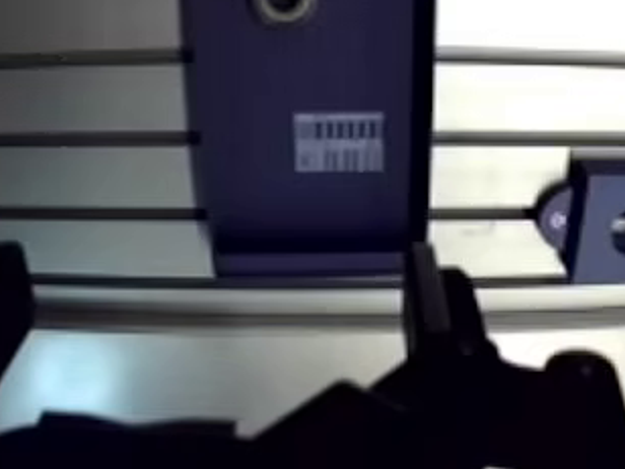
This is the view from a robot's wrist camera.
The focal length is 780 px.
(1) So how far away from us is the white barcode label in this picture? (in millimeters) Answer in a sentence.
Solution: The camera is 443 mm from the white barcode label.
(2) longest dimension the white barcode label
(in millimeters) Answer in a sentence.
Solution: It measures roughly 50 mm.
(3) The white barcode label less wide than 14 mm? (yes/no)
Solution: No
